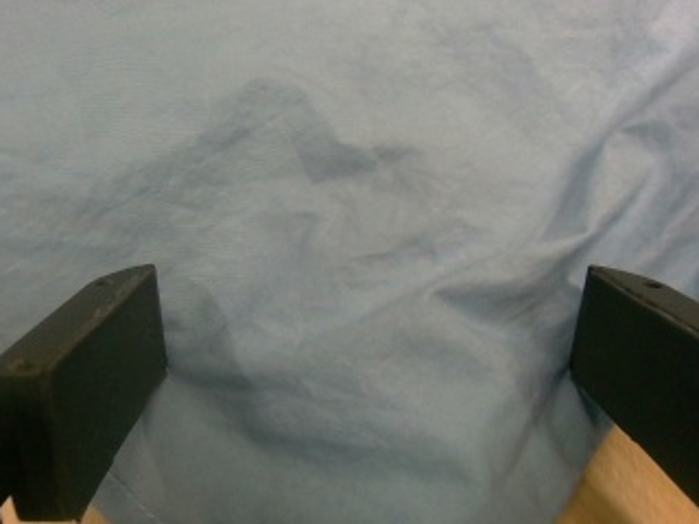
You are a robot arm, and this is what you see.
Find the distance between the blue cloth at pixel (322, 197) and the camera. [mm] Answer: 119 mm
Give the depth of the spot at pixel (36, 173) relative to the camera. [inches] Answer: 4.3 in
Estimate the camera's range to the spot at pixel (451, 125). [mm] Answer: 134 mm
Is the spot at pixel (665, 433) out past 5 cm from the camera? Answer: Yes
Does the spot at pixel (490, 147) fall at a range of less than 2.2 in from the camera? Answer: No
